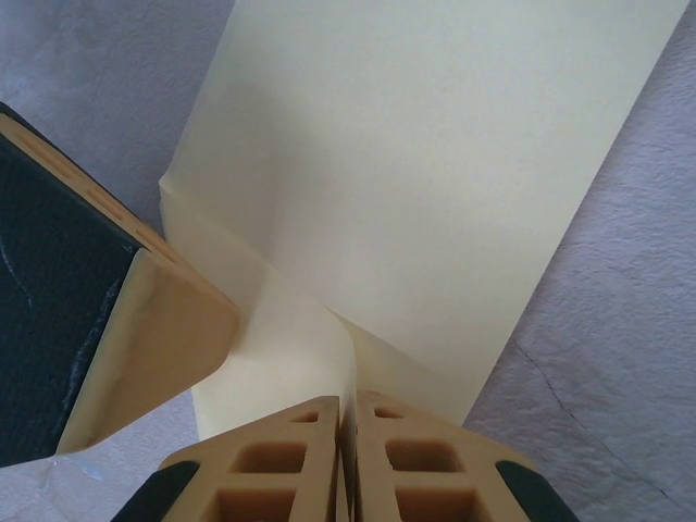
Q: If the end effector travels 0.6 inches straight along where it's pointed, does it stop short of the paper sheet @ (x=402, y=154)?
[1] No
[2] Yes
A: [2]
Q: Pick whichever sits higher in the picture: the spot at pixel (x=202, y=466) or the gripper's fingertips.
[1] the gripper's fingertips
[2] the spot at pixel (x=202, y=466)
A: [1]
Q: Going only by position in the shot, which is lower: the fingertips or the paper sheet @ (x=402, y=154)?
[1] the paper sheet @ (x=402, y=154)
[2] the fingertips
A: [2]
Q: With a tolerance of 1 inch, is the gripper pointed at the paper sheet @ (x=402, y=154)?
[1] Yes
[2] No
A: [2]
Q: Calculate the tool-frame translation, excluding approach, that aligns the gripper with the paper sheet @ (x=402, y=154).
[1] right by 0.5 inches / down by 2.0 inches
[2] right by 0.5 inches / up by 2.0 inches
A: [2]
